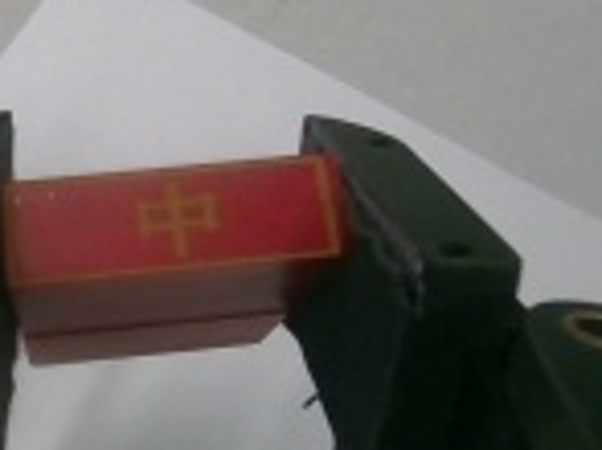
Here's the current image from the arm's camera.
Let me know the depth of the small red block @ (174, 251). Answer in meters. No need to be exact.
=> 0.09 m.
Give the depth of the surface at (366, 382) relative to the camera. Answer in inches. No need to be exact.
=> I'd estimate 4 in.
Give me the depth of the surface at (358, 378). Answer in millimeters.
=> Roughly 93 mm.
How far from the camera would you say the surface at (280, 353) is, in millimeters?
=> Somewhere near 171 mm.
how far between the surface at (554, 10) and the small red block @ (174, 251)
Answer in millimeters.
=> Somewhere around 162 mm.
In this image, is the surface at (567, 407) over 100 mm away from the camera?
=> nope
